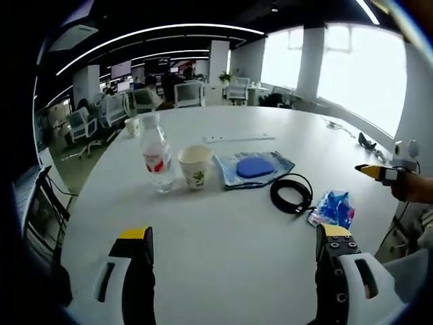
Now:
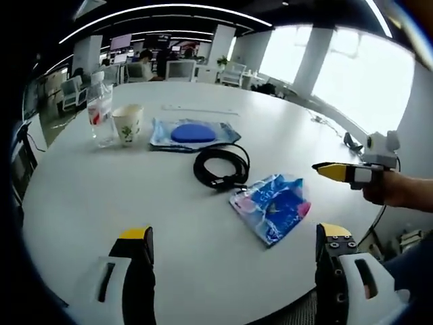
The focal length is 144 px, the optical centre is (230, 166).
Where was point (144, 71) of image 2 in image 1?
[152, 97]
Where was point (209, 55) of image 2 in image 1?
[209, 72]
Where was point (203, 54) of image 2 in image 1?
[202, 71]
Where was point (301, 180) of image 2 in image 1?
[347, 193]
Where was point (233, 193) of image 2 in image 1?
[307, 214]
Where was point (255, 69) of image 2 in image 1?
[257, 80]
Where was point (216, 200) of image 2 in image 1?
[299, 223]
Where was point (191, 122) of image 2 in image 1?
[247, 155]
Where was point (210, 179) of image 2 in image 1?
[292, 208]
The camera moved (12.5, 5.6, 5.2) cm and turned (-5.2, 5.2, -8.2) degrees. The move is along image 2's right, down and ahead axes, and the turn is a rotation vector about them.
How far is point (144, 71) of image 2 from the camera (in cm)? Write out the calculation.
Same point in image 1: (152, 97)
Lens distortion: too large to triangulate
Estimated depth ~ 153.8 cm
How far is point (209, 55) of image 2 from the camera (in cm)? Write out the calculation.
Same point in image 1: (209, 72)
Lens distortion: too large to triangulate
Estimated depth ~ 397.5 cm
